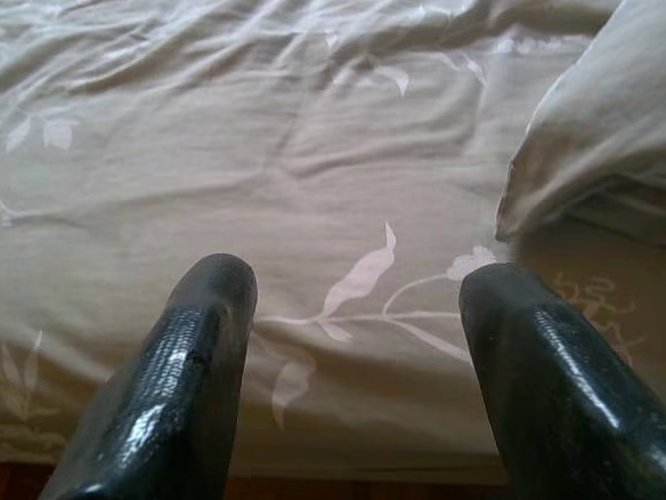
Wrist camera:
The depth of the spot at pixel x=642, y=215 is 255 millimetres.
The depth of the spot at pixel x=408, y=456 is 296 millimetres.
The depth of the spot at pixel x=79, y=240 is 343 millimetres.
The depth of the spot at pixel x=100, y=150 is 382 millimetres.
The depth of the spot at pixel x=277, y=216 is 326 millimetres.
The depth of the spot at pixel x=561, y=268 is 273 millimetres.
